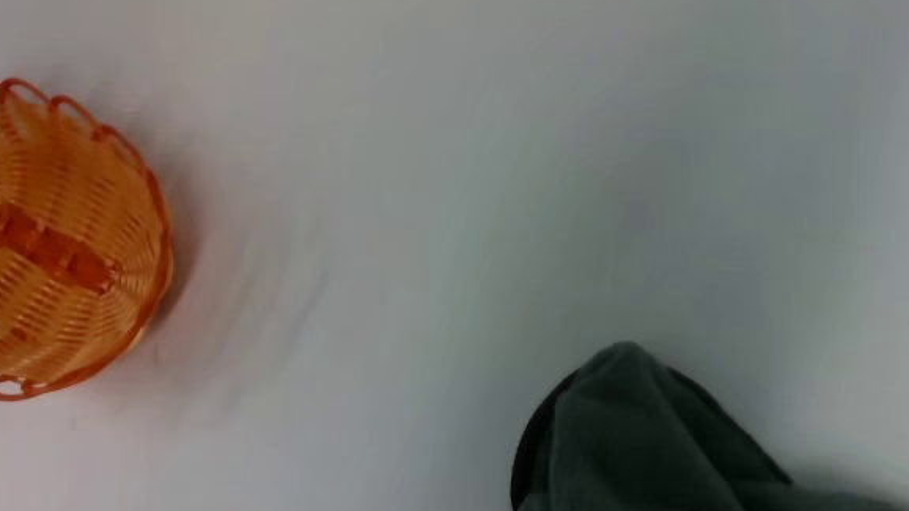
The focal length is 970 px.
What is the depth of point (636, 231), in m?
0.381
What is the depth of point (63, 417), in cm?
42.5
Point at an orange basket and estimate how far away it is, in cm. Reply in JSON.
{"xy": [49, 264], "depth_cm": 41.3}
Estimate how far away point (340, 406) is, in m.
0.402
